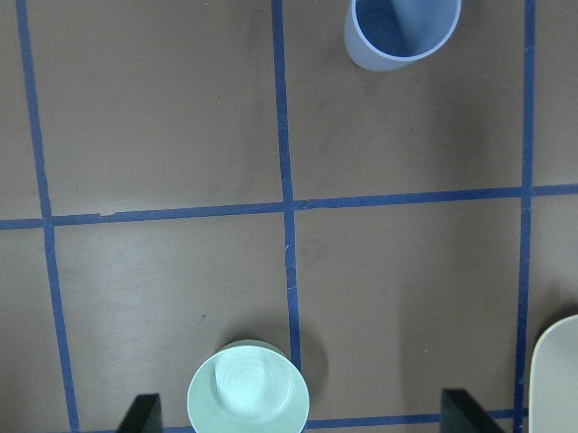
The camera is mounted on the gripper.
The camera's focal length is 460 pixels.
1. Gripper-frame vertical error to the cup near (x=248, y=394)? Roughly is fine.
down by 6 inches
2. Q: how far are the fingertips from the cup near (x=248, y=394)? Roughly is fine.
~14 inches
